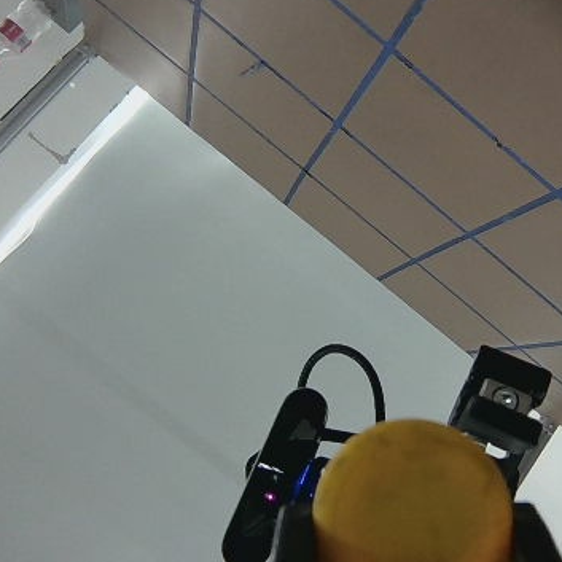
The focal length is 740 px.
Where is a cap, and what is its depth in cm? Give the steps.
Position in the image: (414, 529)
Edges: (317, 535), (514, 523)
Size in the image = √((514 − 317)² + (535 − 523)²) = 197 px
True size ≈ 3.7 cm
Depth = focal length × true size ÷ size in the image = 740 × 3.7 ÷ 197 = 13.9 cm
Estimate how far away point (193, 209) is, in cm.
251.4
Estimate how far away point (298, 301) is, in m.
2.537
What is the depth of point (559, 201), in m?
0.814
